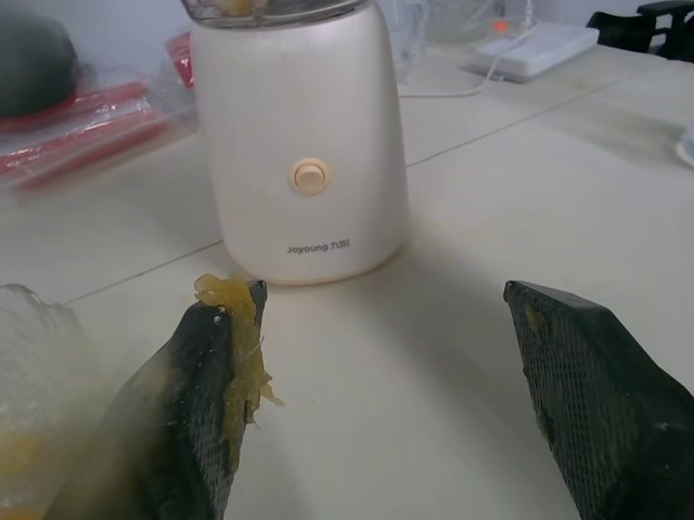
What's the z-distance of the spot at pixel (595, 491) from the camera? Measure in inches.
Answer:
Somewhere near 2.6in.
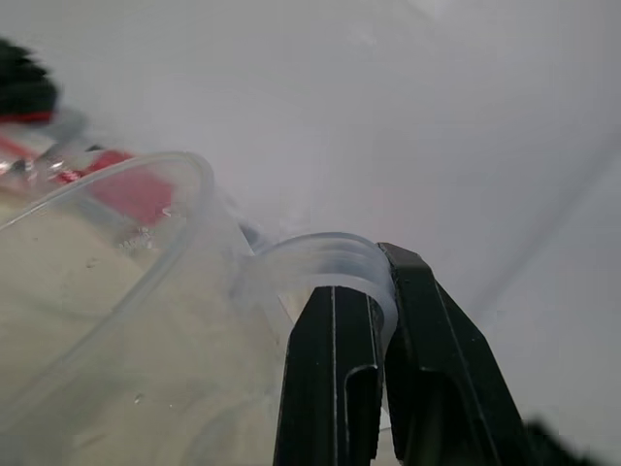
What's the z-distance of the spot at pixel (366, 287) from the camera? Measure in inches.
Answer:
Somewhere near 2.8in.
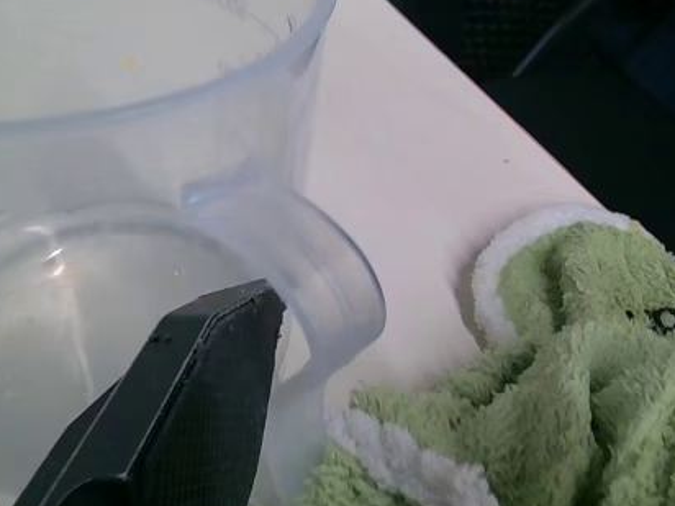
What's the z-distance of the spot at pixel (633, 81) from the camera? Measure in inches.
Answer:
Somewhere near 33.6in.
